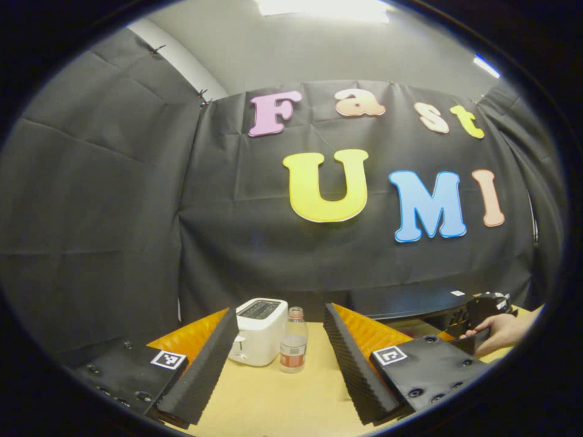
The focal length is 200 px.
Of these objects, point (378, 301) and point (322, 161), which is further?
point (322, 161)

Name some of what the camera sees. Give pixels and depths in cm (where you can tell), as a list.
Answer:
- white toaster (257, 331): 37.3 cm
- clear plastic bottle (294, 340)

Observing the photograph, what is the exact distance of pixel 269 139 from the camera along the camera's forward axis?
34.49 inches

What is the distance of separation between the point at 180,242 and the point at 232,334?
0.80 meters

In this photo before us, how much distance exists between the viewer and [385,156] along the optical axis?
74.3 cm

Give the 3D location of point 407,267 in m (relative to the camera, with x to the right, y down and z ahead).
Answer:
(0.448, 0.209, 0.628)

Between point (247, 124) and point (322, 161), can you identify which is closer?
point (322, 161)

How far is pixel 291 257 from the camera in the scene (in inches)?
28.89

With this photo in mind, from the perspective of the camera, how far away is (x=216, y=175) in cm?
85.6

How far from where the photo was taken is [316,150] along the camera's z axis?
2.661 ft

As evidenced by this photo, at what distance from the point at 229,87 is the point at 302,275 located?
2691 mm

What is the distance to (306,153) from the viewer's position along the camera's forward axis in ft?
2.68

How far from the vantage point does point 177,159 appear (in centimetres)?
81.2

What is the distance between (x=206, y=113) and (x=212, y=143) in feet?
1.08

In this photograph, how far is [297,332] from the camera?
35.8 centimetres

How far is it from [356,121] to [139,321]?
1370mm

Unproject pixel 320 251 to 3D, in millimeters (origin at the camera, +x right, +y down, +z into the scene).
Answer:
(113, 141, 718)
